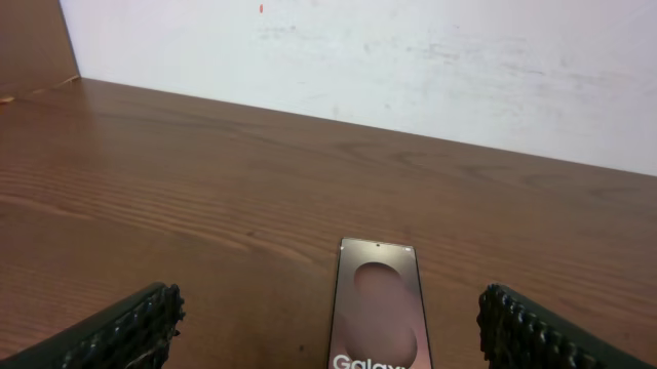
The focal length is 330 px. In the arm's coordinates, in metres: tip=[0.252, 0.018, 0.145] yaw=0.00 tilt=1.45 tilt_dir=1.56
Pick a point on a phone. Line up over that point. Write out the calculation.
Phone: pixel (380, 337)
Spot straight below the gripper: below the image
Error right in the image ≈ 0.058 m
Error up in the image ≈ 0.087 m
Image right, in the arm's axes = (cos(yaw), sin(yaw)) = (cos(0.00), sin(0.00)) = (1.000, 0.000)
Image up, in the arm's axes = (-sin(yaw), cos(yaw)) = (0.000, 1.000)
Move = error right * image right + error up * image up = 0.058 * (1.000, 0.000) + 0.087 * (0.000, 1.000) = (0.058, 0.087) m
Target = tip + move = (0.252, 0.018) + (0.058, 0.087) = (0.310, 0.105) m
Distance to move = sqrt(0.058^2 + 0.087^2) = 0.105 m
Lined up to begin with (within 0.02 m)? 0.105 >= 0.02, so no
